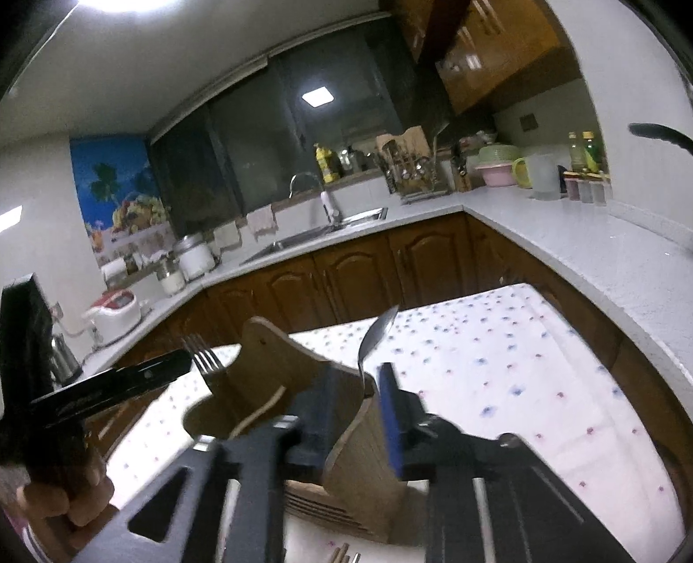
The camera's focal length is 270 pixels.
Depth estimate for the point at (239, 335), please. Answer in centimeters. Roughly 148.7 centimeters from the viewpoint.
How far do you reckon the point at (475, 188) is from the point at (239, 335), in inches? They're about 62.4 inches apart.
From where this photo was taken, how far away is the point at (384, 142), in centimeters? The depth is 135.7 centimeters.
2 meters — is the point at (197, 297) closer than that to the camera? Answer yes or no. Yes.
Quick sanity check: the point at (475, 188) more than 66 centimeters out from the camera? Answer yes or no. Yes.
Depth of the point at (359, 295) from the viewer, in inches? 49.7 inches.
